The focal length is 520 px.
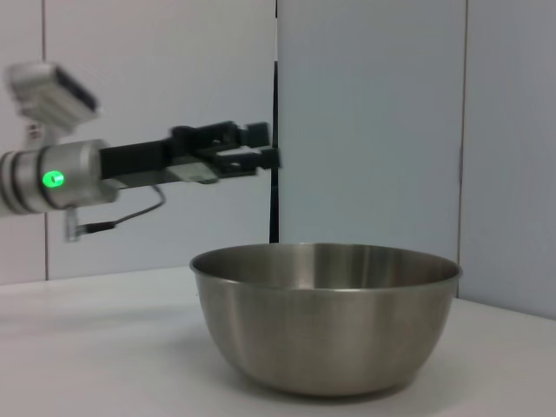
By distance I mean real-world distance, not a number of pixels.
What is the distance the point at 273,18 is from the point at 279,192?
0.332m

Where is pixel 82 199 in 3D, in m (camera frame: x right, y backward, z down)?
(-0.179, -0.472, -0.009)

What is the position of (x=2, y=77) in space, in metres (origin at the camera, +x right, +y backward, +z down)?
(-0.390, -0.736, -0.183)

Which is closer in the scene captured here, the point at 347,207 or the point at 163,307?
the point at 163,307

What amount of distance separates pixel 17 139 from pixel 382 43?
554mm

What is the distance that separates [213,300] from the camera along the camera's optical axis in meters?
0.373

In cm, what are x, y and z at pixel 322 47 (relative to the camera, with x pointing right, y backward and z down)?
(6.7, -91.5, -28.2)

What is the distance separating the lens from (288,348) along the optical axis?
350 millimetres

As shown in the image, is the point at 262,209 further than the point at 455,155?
Yes

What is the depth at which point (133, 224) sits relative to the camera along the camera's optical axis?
0.874 metres

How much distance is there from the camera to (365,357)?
1.148ft

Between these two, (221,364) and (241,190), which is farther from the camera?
(241,190)

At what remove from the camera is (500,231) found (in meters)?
0.677

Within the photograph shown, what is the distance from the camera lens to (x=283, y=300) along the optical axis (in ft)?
1.116

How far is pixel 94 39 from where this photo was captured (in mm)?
806

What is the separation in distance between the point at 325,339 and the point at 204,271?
0.133m

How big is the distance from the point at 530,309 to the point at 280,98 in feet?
1.929

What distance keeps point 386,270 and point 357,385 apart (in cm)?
14.4

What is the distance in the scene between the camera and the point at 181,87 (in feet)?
2.958

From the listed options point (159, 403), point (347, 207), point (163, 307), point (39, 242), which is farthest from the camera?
point (347, 207)

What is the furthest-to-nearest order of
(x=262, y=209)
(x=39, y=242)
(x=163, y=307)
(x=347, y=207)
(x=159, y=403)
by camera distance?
(x=262, y=209)
(x=347, y=207)
(x=39, y=242)
(x=163, y=307)
(x=159, y=403)

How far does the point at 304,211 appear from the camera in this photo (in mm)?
991

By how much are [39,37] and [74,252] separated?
319 mm
